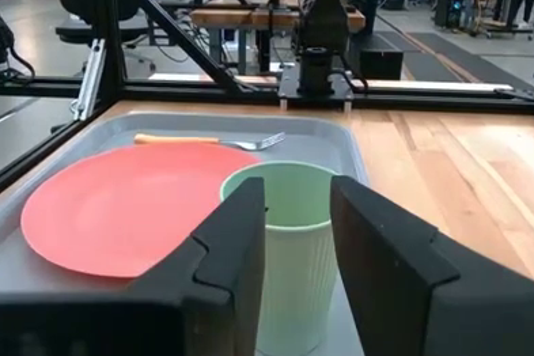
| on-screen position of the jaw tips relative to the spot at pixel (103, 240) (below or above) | above |
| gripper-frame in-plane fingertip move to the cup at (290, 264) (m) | right by 0.005 / down by 0.110 |
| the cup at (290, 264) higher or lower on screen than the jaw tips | lower |
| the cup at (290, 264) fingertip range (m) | 0.158 |
